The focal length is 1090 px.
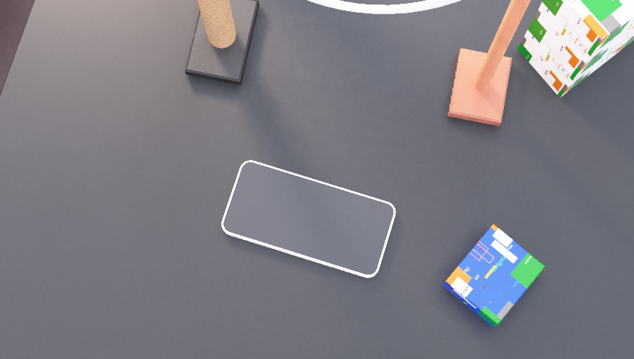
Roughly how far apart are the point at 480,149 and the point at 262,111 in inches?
8.56

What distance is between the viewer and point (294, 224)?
1.04 metres

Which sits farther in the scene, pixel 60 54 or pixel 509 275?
pixel 60 54

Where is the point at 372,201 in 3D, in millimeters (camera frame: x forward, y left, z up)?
(1049, -54, -21)

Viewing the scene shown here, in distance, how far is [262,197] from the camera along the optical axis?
105.0 cm

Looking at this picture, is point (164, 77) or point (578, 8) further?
point (164, 77)

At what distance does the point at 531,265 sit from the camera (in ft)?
3.33

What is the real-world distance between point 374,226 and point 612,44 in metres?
0.28

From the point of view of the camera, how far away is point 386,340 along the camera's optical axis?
1.03 metres

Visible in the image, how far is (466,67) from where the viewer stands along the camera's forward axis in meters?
1.07

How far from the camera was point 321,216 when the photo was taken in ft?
3.43

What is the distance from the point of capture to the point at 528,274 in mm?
1012

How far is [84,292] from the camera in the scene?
1.04 m

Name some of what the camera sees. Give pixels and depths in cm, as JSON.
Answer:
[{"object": "phone", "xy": [309, 218], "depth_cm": 104.5}]

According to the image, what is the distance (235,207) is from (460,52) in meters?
0.27

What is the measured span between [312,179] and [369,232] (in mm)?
75

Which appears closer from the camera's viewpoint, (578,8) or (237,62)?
(578,8)

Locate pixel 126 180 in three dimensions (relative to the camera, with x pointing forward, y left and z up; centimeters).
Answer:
(106.2, 18.5, -0.1)
